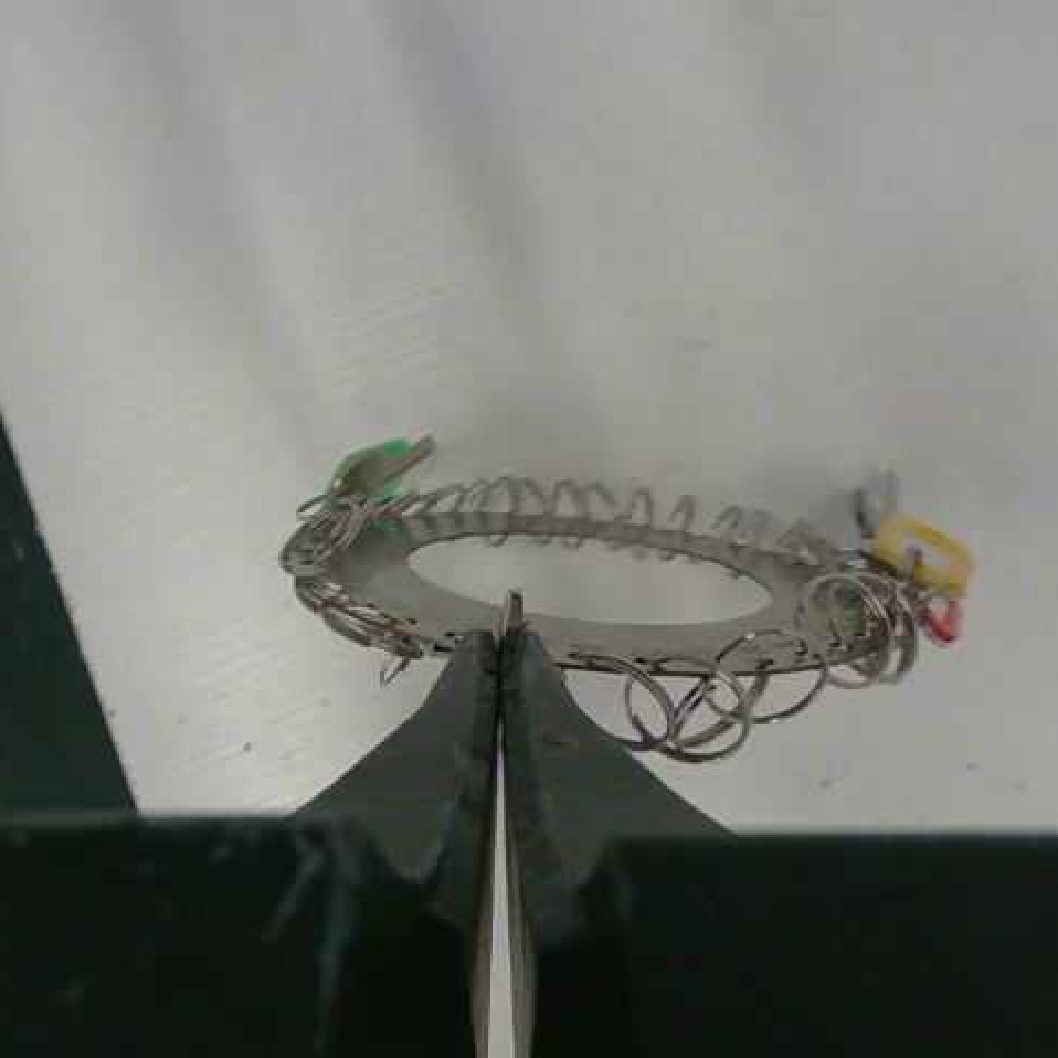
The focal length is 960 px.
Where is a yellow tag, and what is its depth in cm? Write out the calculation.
Location: (908, 535)
Endpoints: (879, 528), (968, 577)
Size in pixels = √((968 - 879)² + (577 - 528)²) = 102 px
Real size ≈ 3.3 cm
Depth = focal length × real size / size in pixels = 960 × 3.3 / 102 = 31.1 cm
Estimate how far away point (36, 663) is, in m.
0.31
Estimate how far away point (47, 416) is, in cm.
31.8
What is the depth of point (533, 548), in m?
0.31
